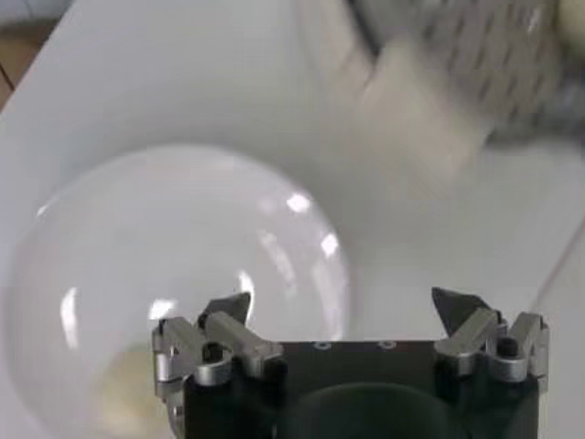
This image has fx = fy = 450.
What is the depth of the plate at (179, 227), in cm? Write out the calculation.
Real size: about 29.7 cm
Edges: (4, 339), (319, 211)
Apparent size = sqrt((319 - 4)^2 + (339 - 211)^2) = 340 px
Depth = focal length * real size / apparent size = 450 * 29.7 / 340 = 39.3 cm
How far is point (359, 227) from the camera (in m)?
0.48
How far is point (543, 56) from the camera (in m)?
0.35
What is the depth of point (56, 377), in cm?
40.0
